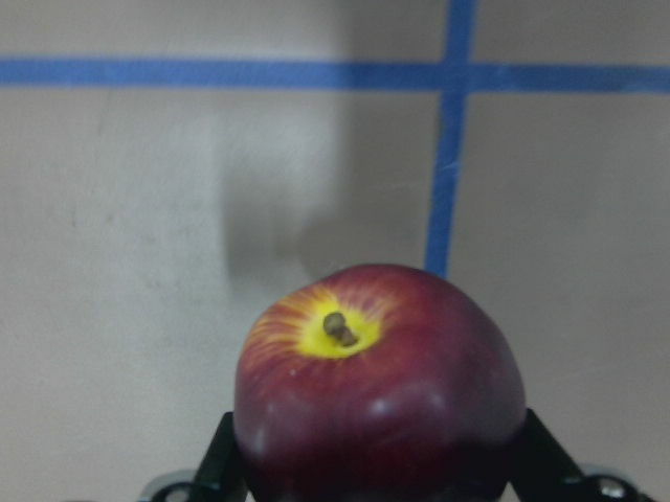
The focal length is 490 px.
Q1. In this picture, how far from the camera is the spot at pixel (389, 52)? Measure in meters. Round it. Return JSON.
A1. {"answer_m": 0.17}

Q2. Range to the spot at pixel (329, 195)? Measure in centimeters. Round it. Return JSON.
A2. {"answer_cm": 19}

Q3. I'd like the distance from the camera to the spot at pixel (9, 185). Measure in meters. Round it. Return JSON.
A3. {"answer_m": 0.18}

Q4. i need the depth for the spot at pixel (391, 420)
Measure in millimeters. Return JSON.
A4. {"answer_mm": 120}

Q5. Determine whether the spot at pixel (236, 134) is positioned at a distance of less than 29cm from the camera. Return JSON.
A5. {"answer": true}

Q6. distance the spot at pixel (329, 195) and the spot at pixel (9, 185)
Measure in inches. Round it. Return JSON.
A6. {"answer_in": 5}

